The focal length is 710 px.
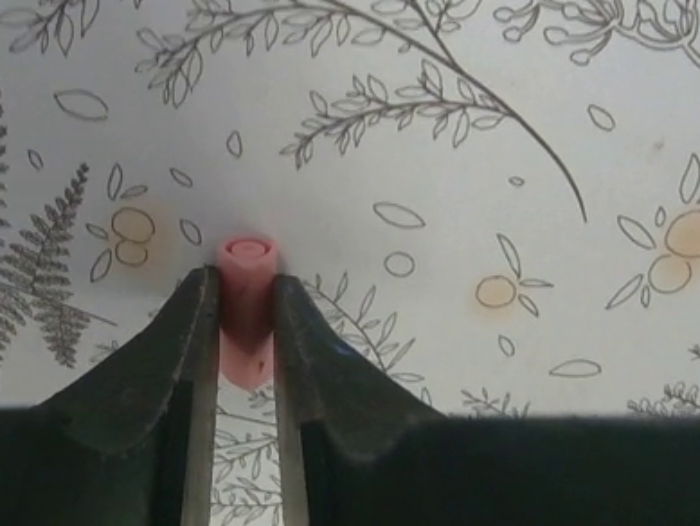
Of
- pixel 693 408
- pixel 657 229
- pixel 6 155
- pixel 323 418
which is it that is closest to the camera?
pixel 323 418

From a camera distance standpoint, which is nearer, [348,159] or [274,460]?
[348,159]

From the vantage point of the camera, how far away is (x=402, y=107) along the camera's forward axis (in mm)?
137

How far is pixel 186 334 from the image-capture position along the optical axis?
10.4 centimetres

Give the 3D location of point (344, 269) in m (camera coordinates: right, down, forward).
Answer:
(-0.001, 0.001, 0.152)

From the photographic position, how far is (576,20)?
13.3 cm

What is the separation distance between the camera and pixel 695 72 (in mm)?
140

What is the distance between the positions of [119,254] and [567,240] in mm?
94

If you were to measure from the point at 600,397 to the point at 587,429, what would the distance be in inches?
5.87

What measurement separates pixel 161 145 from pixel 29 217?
0.032 metres

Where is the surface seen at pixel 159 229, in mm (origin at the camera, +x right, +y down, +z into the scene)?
(-39, -7, 143)

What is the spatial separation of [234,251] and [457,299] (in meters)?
0.050

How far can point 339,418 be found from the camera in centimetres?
7.6

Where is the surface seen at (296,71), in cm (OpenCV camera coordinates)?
(-1.0, -3.6, 13.0)

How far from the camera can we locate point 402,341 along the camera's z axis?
162 millimetres

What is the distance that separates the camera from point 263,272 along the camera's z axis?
0.142 m

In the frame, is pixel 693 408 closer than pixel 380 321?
No

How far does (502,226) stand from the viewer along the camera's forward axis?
0.151 meters

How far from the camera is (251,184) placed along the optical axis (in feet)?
0.460

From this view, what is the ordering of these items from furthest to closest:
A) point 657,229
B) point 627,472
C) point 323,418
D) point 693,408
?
point 693,408, point 657,229, point 323,418, point 627,472

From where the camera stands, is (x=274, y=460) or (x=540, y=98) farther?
(x=274, y=460)

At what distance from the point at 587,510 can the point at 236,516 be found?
0.164 m

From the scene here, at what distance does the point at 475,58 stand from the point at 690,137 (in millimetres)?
47
